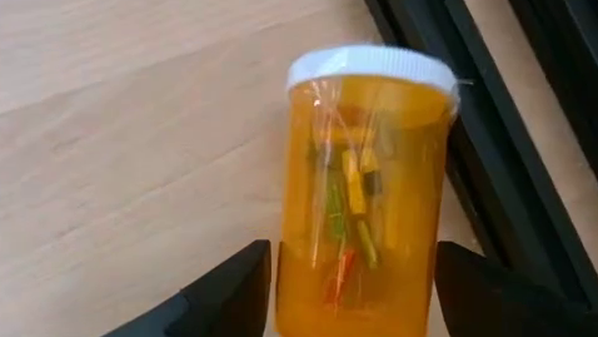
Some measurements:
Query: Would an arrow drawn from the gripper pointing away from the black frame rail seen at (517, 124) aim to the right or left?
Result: left
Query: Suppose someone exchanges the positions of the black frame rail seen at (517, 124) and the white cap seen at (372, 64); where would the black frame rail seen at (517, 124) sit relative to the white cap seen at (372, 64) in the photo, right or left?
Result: left
